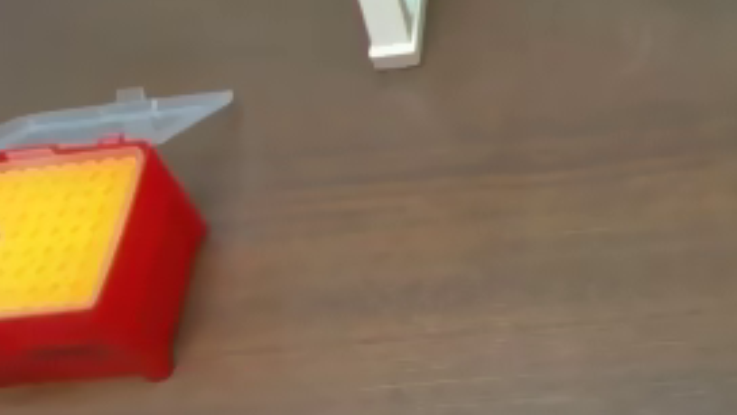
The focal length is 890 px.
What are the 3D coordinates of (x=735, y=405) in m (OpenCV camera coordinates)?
(0.136, 0.074, 0.315)

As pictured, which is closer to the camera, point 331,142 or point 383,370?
point 383,370

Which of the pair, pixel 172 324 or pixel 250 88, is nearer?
pixel 172 324

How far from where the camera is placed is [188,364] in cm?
40.0

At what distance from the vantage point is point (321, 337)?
0.39 m

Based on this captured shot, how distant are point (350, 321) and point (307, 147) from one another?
0.11 m

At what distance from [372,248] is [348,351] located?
0.168 ft

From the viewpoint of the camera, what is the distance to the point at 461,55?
466mm

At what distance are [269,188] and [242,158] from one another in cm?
2.8

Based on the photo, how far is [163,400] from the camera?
39.2 cm

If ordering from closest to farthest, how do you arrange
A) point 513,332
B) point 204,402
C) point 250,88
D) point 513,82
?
point 513,332, point 204,402, point 513,82, point 250,88

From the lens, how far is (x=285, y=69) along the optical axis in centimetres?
49.7

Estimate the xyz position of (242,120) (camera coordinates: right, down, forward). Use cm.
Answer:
(-6.4, -4.6, 48.2)

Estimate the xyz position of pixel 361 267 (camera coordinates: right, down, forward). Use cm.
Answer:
(-0.1, 2.6, 40.3)

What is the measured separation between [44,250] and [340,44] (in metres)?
0.19

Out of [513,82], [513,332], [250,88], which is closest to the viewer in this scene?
[513,332]

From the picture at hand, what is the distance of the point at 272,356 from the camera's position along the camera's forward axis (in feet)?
1.28

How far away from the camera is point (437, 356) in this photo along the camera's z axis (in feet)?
1.20

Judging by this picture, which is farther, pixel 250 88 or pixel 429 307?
pixel 250 88

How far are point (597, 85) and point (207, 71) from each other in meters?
0.22

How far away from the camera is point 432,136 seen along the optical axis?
43.8 cm

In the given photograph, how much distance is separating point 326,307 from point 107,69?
0.23 m

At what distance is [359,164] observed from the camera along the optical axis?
1.445ft
